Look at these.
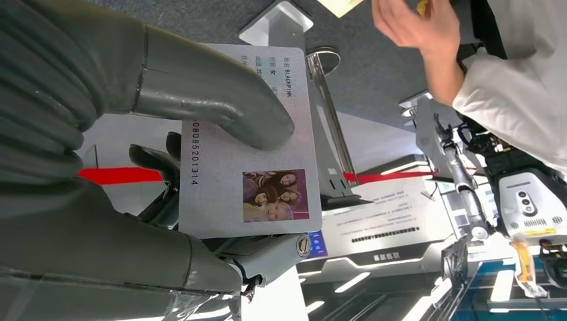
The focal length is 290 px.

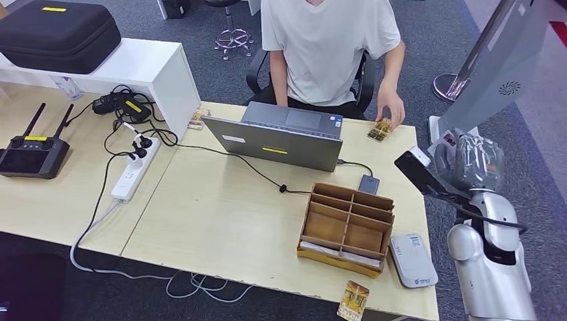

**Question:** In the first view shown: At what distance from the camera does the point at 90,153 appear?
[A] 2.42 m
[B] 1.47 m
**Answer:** A

